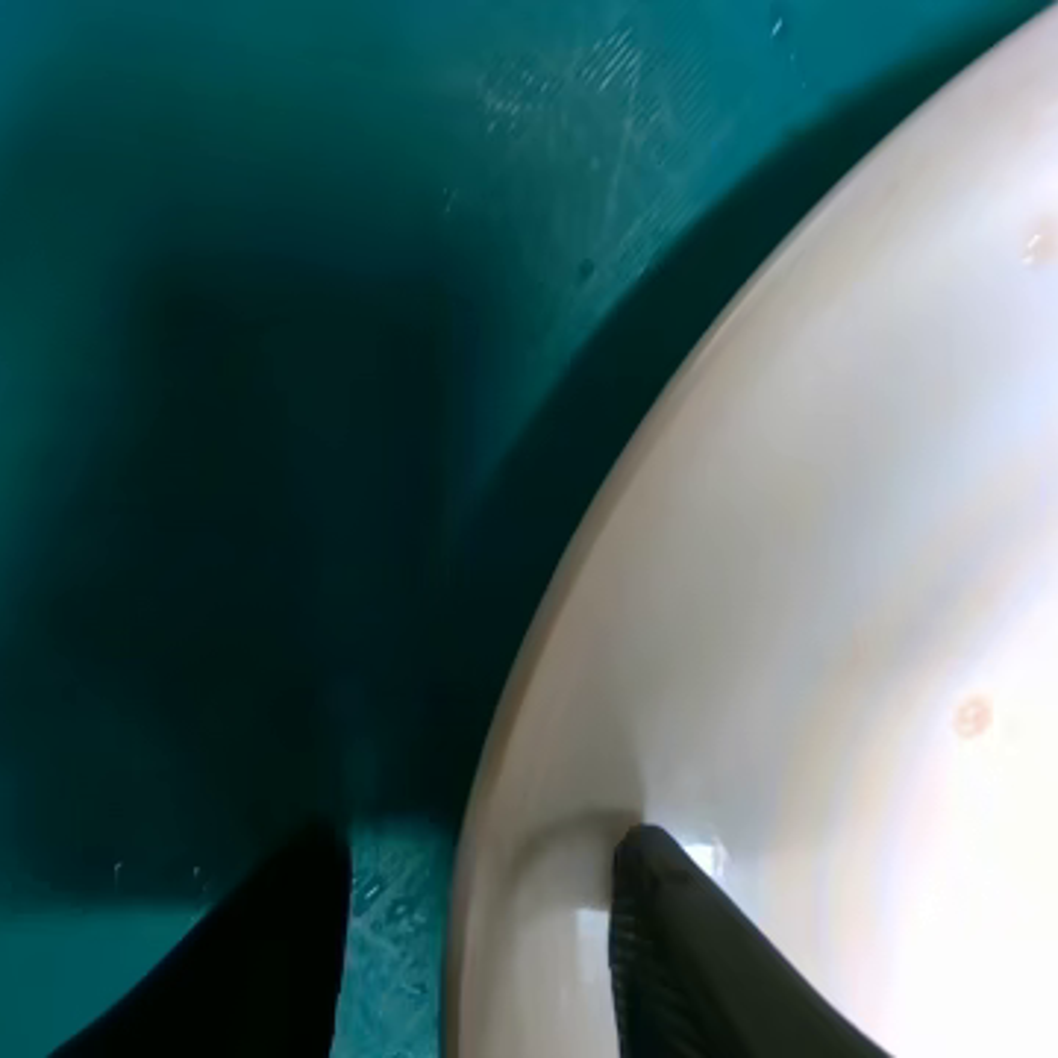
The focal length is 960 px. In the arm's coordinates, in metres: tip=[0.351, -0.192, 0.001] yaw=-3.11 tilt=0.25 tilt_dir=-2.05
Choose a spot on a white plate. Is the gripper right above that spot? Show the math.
White plate: at (968, 648)
Where the gripper would land: (472, 869)
Gap right in the image: about 0.051 m
Gap up in the image: about 0.021 m
Image right, in the arm's axes = (cos(yaw), sin(yaw)) = (cos(-3.11), sin(-3.11)) = (-1.000, -0.032)
Image up, in the arm's axes = (-sin(yaw), cos(yaw)) = (0.032, -1.000)
Move = gap right * image right + gap up * image up = 0.051 * (-1.000, -0.032) + 0.021 * (0.032, -1.000) = (-0.050, -0.023) m
Goal = tip + move = (0.351, -0.192) + (-0.050, -0.023) = (0.301, -0.215) m
Length of the move = sqrt((-0.050)^2 + (-0.023)^2) = 0.055 m
Lined up (within 0.02 m)? 0.055 >= 0.02, so no
